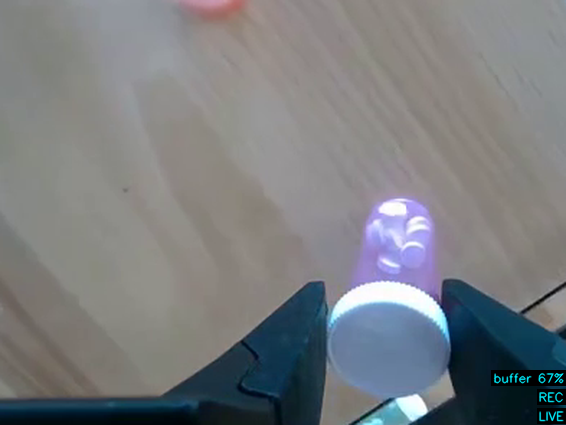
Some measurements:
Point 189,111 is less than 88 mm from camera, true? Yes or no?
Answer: No
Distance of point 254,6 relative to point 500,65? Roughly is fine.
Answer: 81 mm
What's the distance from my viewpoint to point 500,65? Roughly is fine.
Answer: It's about 142 mm away.
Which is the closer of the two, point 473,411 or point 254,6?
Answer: Point 473,411.
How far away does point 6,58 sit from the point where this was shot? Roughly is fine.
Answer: The depth is 167 mm.
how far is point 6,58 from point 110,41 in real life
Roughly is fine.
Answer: 35 mm or so.
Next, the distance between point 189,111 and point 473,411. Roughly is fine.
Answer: 125 mm
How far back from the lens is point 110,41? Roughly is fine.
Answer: Approximately 161 mm.
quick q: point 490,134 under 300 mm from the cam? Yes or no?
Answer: Yes
